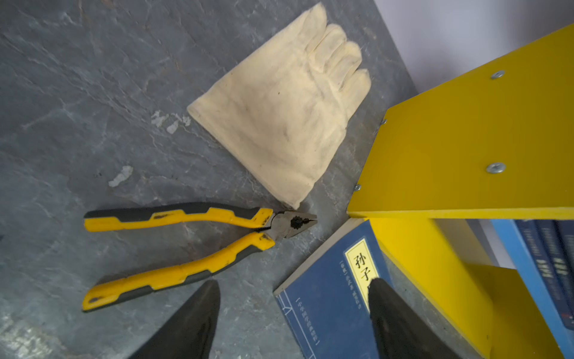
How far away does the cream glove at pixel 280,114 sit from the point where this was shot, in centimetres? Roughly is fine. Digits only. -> 21
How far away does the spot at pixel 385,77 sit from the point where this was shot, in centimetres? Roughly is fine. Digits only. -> 36
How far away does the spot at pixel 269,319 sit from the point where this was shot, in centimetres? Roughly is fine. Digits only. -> 19
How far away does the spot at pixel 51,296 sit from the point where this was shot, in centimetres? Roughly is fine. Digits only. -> 12
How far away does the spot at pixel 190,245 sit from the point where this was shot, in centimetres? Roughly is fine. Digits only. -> 16
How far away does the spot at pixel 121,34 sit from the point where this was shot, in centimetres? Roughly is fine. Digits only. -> 15
